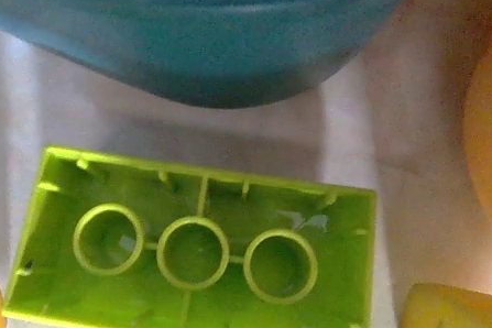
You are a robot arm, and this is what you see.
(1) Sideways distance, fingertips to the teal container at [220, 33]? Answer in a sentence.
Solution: The horizontal offset in the image from the tool tip to the teal container at [220, 33] is 0.1 centimetres right.
